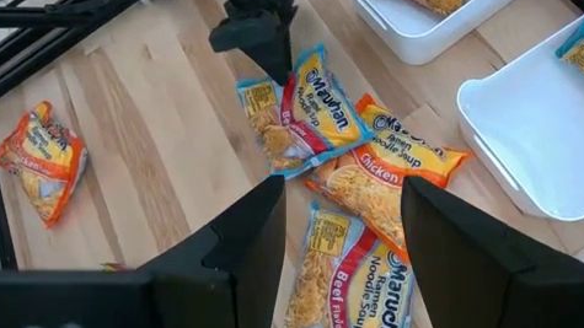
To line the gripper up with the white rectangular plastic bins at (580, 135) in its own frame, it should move 0.251 m right and 0.086 m down.
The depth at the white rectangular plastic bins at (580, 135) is 0.379 m.
